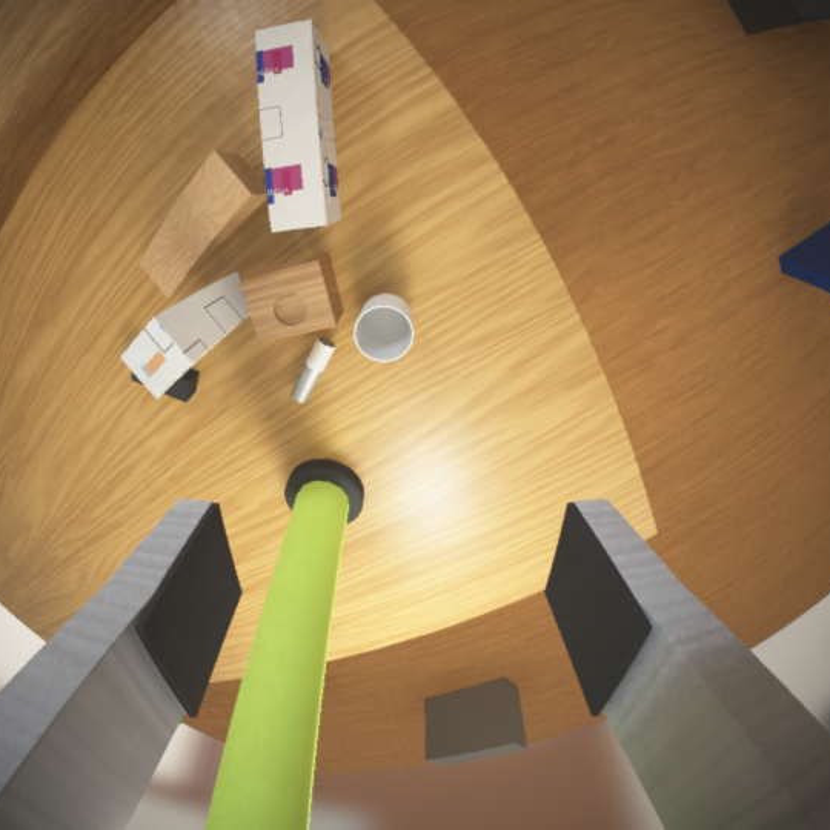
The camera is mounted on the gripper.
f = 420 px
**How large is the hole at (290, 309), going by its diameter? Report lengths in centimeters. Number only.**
2.8

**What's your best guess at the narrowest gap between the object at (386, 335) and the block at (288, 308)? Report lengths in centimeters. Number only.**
1.5

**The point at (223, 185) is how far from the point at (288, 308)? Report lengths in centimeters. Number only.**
11.4

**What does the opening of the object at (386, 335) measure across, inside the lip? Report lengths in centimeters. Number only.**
4.6

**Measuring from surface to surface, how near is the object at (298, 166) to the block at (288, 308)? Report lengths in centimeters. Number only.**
2.7

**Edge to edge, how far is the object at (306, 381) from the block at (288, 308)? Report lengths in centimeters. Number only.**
1.7

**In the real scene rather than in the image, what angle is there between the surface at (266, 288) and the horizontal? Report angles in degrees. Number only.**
0

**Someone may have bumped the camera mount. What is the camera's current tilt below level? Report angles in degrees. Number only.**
60

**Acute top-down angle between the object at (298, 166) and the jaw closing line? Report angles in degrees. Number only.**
86

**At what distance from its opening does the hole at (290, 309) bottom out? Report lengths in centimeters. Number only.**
0.5

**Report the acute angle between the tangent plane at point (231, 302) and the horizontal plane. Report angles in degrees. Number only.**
90

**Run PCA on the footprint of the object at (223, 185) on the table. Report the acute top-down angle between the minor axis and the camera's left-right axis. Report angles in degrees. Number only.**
56

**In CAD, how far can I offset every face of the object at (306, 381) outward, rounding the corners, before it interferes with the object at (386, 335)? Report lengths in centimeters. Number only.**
2.8

